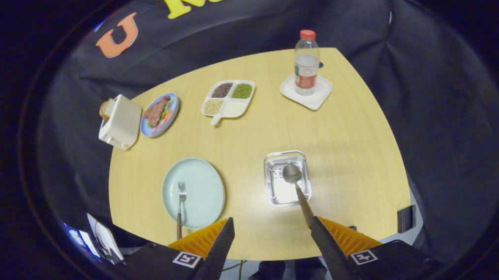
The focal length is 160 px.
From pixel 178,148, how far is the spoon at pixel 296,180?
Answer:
36.8cm.
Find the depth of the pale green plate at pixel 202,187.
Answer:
37.8cm.
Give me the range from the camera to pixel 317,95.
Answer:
41.2cm.
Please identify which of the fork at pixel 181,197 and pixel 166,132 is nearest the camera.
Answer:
The fork at pixel 181,197.
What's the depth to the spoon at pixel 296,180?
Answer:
30.1cm.
